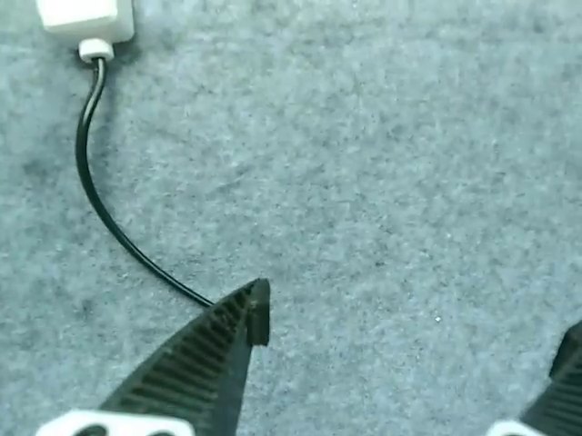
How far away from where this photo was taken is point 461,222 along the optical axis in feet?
0.56

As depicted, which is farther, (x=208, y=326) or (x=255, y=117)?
(x=255, y=117)

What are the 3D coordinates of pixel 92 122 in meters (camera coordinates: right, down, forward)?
(-0.081, -0.038, 0.160)

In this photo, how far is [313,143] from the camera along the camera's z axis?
167 millimetres

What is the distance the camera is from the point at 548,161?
0.18 meters

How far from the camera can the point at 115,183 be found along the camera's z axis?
0.528ft

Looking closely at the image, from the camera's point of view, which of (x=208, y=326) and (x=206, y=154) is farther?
(x=206, y=154)

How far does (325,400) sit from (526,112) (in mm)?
147

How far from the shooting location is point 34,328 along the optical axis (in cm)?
15.9

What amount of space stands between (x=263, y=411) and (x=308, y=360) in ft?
0.09

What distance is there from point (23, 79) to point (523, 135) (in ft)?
0.67

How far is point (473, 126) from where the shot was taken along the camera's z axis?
17.3 cm

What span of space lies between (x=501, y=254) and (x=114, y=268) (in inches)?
6.23

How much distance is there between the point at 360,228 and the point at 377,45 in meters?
0.08

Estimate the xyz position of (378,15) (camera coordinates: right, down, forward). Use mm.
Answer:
(32, -84, 171)

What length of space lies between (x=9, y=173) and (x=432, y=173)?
6.59 inches

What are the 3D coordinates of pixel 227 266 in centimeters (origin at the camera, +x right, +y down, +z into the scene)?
(-2.9, 1.9, 16.4)

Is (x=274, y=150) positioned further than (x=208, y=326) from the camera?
Yes

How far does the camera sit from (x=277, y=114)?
0.546ft

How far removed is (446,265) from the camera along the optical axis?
17.1cm

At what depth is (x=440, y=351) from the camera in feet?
0.56
